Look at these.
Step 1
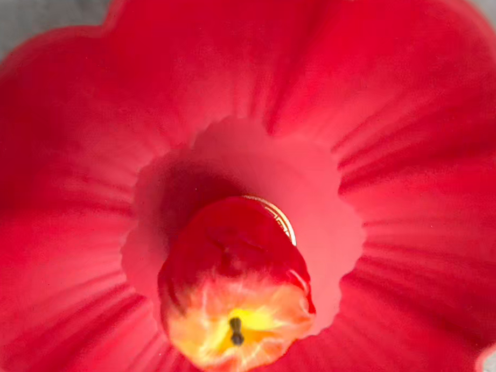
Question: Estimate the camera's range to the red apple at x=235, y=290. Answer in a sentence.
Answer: In camera coordinates, the red apple at x=235, y=290 has a depth of 13.3 cm.

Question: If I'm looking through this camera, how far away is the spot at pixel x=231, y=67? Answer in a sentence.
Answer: The distance from the camera to the spot at pixel x=231, y=67 is 16.8 cm.

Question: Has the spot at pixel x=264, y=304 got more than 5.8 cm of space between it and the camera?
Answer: yes

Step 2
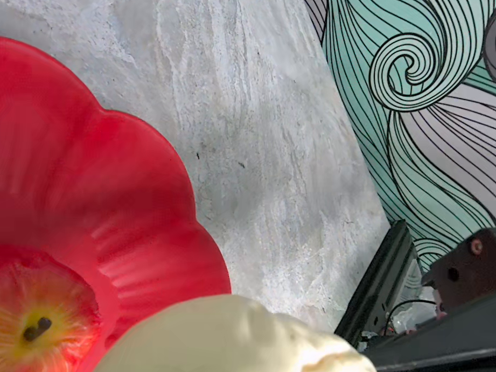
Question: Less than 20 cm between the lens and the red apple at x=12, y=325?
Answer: yes

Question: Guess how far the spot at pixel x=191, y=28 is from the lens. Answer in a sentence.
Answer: The spot at pixel x=191, y=28 appears at a camera distance of 37.6 cm.

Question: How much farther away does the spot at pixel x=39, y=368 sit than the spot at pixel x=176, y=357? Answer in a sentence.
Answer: In this image, the spot at pixel x=39, y=368 is behind the spot at pixel x=176, y=357 by roughly 5.6 cm.

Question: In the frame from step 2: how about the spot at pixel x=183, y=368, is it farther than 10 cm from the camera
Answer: no

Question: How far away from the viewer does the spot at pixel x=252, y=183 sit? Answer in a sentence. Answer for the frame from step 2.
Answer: Measured from the camera, the spot at pixel x=252, y=183 is 38.4 cm away.

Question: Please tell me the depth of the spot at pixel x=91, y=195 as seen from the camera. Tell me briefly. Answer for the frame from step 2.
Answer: The depth of the spot at pixel x=91, y=195 is 22.9 cm.

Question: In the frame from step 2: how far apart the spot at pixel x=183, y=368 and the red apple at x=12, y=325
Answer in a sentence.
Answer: Taking depth into account, the spot at pixel x=183, y=368 and the red apple at x=12, y=325 are 9.5 cm apart.

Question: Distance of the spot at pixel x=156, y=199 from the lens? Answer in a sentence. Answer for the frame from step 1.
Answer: Judging by eye, the spot at pixel x=156, y=199 is 19.4 cm from the camera.

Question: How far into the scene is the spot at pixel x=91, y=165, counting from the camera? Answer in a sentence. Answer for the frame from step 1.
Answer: The distance from the camera to the spot at pixel x=91, y=165 is 16.8 cm.

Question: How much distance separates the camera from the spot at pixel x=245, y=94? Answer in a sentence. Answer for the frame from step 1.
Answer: The distance from the camera to the spot at pixel x=245, y=94 comes out to 17.9 cm.

